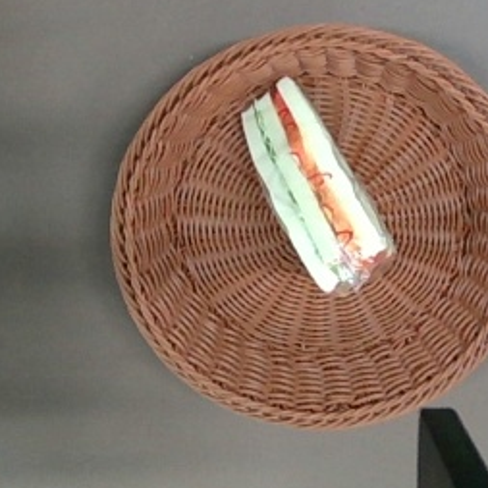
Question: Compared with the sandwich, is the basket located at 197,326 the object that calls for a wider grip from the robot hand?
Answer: Yes

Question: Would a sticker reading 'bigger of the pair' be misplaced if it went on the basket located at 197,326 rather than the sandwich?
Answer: No

